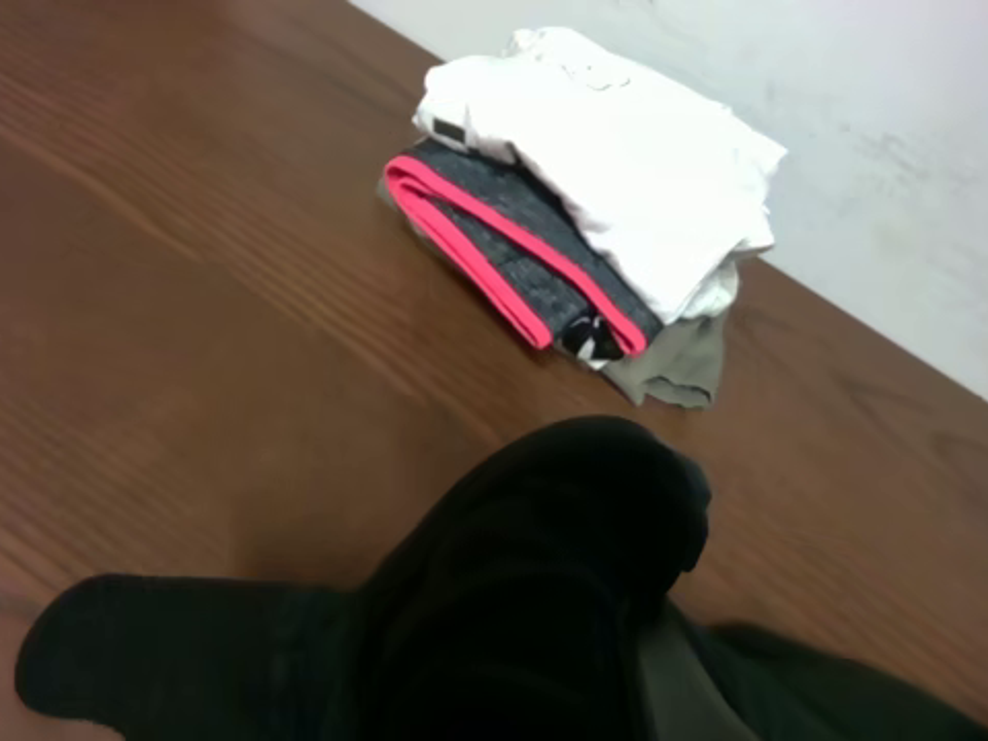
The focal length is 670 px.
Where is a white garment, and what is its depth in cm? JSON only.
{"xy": [657, 167], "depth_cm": 38.4}
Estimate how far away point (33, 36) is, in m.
0.453
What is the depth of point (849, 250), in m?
0.603
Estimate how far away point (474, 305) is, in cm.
45.7
